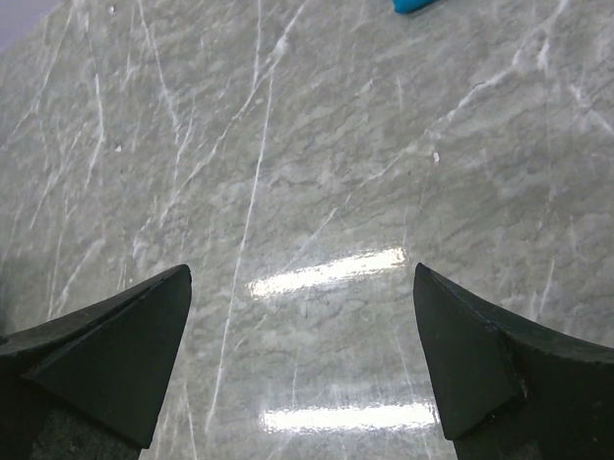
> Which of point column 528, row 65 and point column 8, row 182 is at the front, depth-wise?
point column 528, row 65
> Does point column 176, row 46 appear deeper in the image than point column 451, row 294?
Yes
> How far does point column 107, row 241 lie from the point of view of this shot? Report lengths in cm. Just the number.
44.0
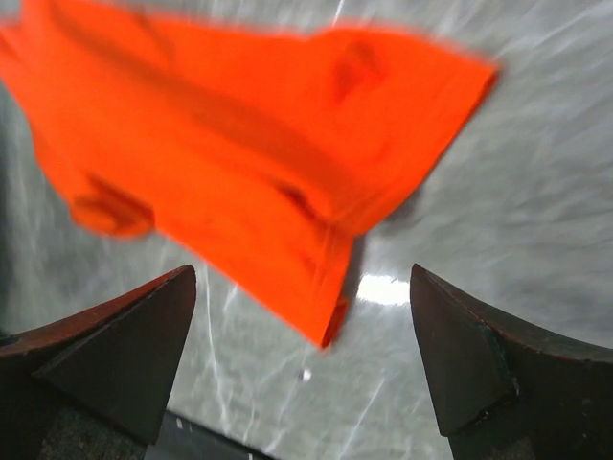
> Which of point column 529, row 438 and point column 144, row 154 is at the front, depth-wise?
point column 529, row 438
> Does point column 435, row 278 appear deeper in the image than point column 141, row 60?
No
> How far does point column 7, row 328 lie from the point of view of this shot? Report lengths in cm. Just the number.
47.9
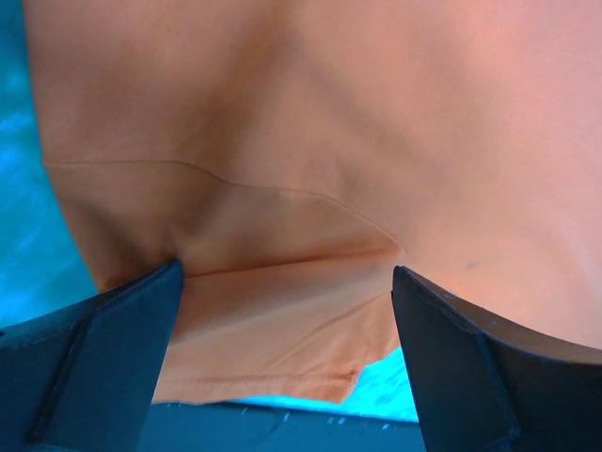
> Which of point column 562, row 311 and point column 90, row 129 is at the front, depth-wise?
point column 90, row 129
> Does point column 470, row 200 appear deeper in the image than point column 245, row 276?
Yes
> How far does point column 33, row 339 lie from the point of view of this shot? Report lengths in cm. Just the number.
7.3
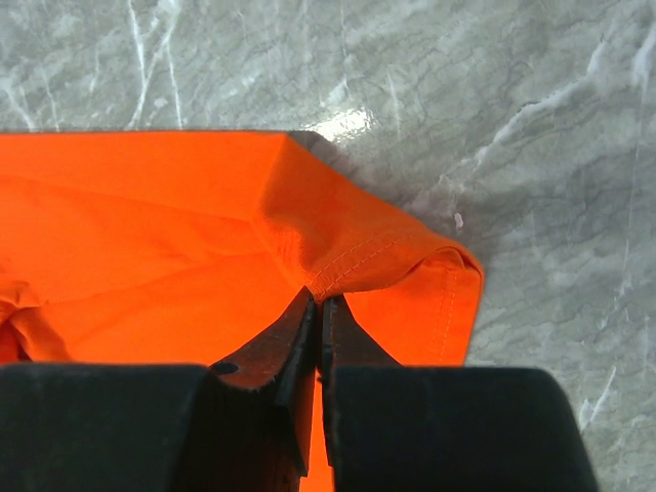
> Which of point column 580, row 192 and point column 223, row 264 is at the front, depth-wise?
point column 580, row 192
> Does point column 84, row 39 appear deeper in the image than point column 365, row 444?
Yes
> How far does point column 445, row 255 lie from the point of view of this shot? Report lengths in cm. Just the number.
18.2
